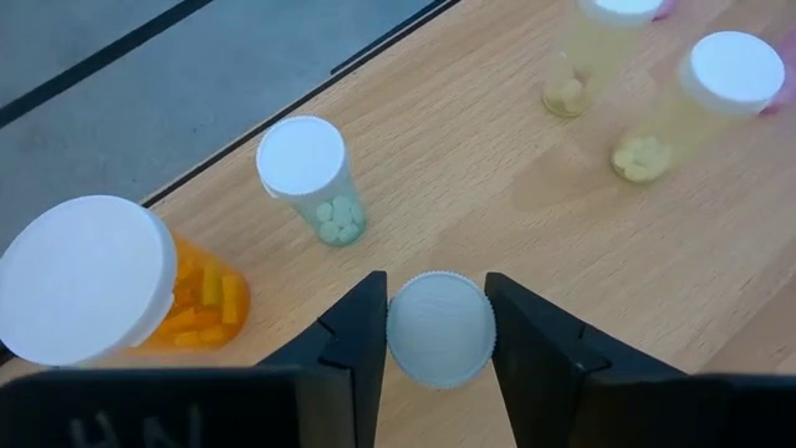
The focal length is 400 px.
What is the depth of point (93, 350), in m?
0.097
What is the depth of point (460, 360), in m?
0.095
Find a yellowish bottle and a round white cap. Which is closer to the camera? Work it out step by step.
Yellowish bottle: at (725, 86), depth ≈ 11.9 cm
Round white cap: at (440, 316), depth ≈ 9.8 cm
Compare the depths: 9.8 < 11.9
Closer to the camera: round white cap
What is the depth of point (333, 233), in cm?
16.2
